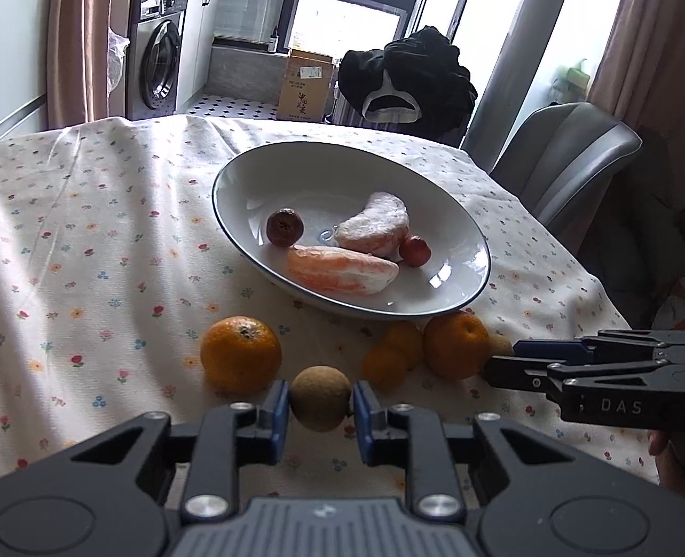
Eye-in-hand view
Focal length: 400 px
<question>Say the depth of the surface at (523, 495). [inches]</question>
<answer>2.3</answer>
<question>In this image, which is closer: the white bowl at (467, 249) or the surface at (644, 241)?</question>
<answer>white bowl at (467, 249)</answer>
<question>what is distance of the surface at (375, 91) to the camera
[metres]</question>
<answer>1.142</answer>
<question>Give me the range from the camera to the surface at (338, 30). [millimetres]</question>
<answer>2420</answer>
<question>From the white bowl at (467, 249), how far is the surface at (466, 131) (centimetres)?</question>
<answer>115.9</answer>
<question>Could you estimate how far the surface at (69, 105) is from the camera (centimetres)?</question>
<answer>85.2</answer>
